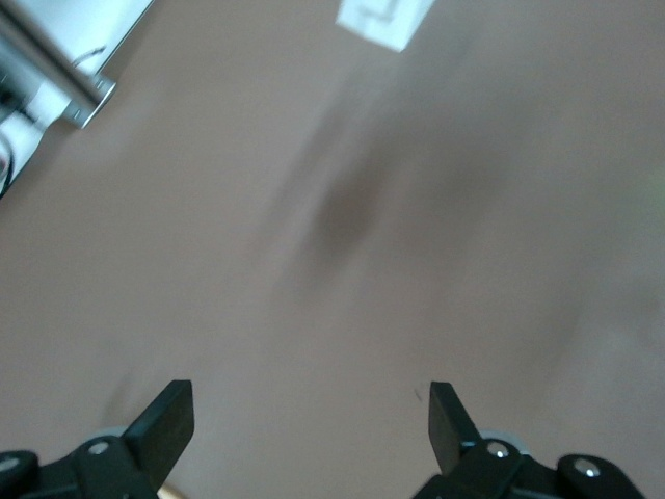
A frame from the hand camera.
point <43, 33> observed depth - 49.3 centimetres
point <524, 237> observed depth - 64.4 centimetres
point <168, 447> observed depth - 13.1 centimetres
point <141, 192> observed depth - 60.6 centimetres
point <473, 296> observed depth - 62.5 centimetres
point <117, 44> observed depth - 63.2 centimetres
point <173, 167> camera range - 61.5 centimetres
